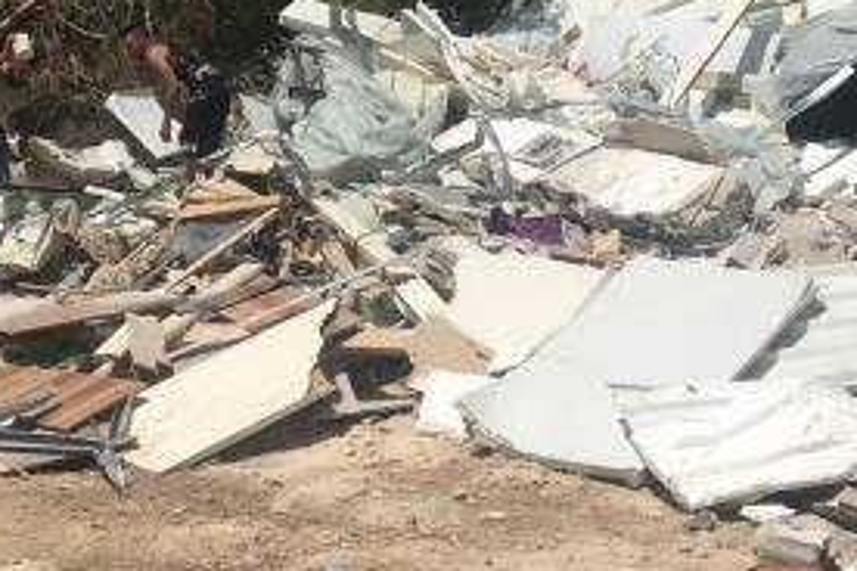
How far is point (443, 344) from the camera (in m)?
7.180
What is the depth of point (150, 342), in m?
6.969
